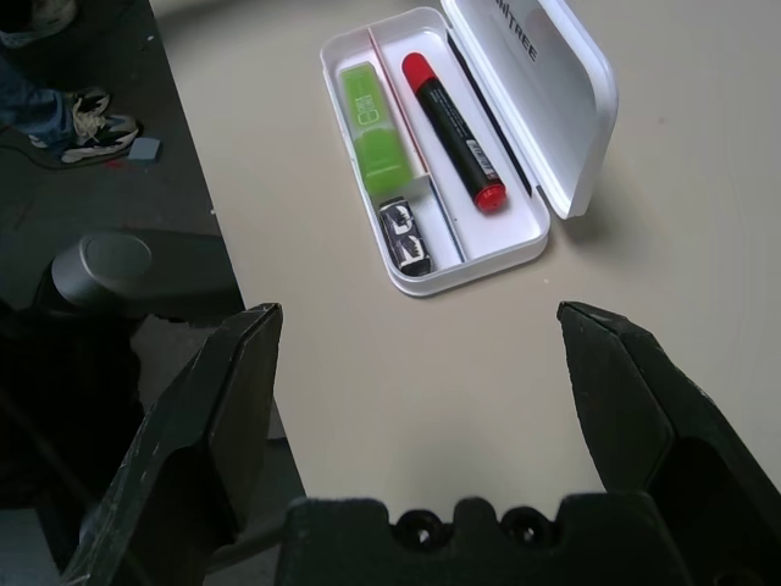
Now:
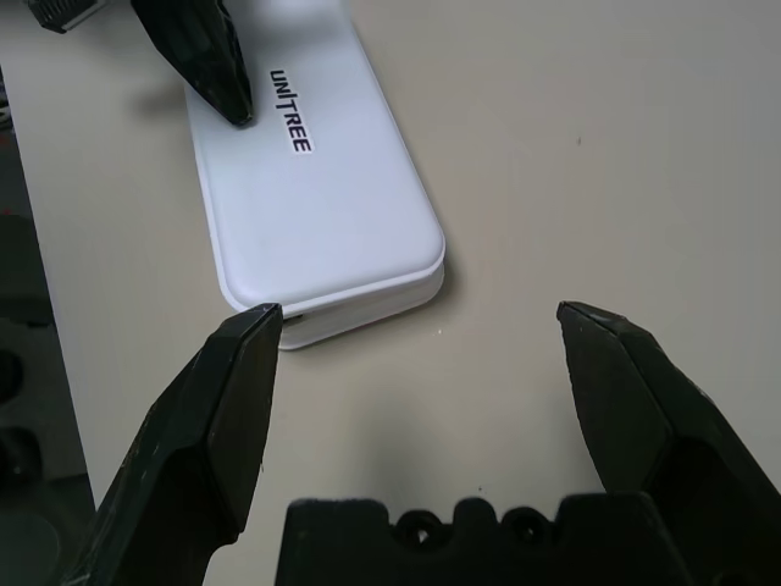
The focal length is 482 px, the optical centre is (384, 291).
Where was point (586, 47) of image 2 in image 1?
[667, 38]
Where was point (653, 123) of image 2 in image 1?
[733, 100]
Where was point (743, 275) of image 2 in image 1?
out of view
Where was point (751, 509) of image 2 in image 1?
on the gripper
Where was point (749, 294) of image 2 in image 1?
out of view
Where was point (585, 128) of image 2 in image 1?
[667, 108]
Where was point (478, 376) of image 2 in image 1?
hidden
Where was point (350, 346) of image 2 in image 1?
[470, 292]
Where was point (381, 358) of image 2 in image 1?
[496, 300]
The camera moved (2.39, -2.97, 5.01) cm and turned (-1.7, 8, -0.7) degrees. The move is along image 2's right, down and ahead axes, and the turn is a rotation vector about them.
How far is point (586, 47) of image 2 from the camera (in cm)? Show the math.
In image 1: (667, 38)
Lens distortion: small
With the camera's turn undone = (667, 38) rotated by (1.7, -8, 0.7) degrees = (589, 40)
Shift in y = 40 - 47 = -7 px, too small to triangulate
Depth by eye ≈ 25.8 cm
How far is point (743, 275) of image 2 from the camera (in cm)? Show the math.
In image 1: out of view, so can't triangulate
Depth by eye ≈ 20.3 cm
